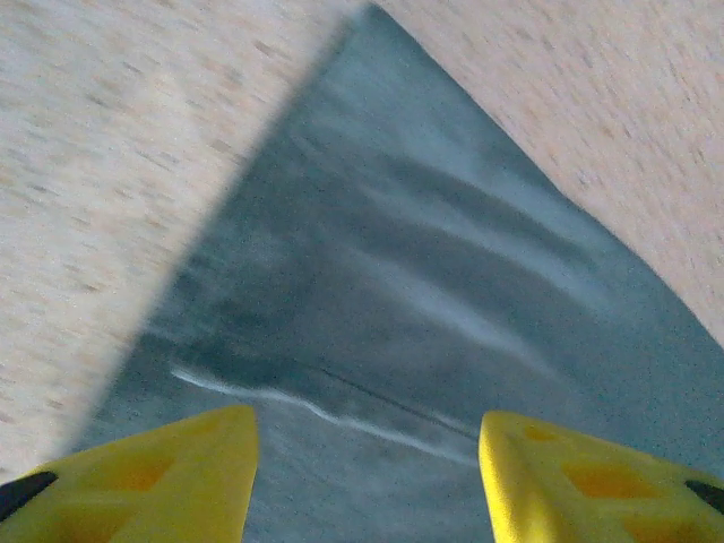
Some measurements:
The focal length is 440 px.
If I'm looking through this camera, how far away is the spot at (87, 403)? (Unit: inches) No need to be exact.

Approximately 6 in.

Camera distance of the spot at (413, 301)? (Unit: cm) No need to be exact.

19 cm.

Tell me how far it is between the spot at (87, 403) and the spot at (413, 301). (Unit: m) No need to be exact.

Best guess: 0.12 m.

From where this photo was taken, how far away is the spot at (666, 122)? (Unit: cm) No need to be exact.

Approximately 25 cm.

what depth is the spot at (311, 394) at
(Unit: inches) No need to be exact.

Depth: 7 in.

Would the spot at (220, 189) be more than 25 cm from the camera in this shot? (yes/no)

no

